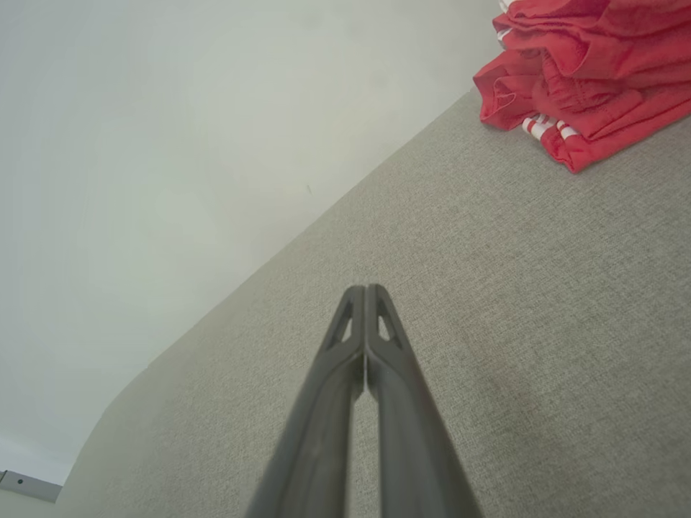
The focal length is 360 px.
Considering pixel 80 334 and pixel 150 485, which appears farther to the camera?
pixel 80 334

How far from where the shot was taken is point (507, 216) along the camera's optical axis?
219 mm

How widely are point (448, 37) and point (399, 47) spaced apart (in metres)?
0.076

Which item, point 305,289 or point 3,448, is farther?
point 3,448

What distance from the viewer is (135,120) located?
1.921 ft

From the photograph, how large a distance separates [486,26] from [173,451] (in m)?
0.670

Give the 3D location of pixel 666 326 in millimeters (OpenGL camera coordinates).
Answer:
(128, -27, -125)

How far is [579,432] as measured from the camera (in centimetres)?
12.5

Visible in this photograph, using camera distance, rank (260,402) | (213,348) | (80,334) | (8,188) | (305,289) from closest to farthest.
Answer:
(260,402) < (305,289) < (213,348) < (8,188) < (80,334)

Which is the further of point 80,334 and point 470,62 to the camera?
point 80,334

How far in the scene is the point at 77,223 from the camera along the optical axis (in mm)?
664

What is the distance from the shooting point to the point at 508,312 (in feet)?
0.582

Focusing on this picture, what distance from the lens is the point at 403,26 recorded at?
0.529 meters

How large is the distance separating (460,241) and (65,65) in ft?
2.065

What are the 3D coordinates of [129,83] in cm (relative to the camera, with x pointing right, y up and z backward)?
(-31.6, 25.8, -56.0)

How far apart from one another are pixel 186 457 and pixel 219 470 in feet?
0.204

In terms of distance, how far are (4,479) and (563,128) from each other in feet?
4.938

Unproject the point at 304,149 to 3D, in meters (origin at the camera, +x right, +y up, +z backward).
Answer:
(-0.067, 0.183, -0.613)

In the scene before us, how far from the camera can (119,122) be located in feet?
1.928

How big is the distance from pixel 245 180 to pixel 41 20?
333 mm

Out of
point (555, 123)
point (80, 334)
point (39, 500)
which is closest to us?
point (555, 123)

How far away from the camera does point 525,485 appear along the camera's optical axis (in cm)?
12.7

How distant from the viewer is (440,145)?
353 mm
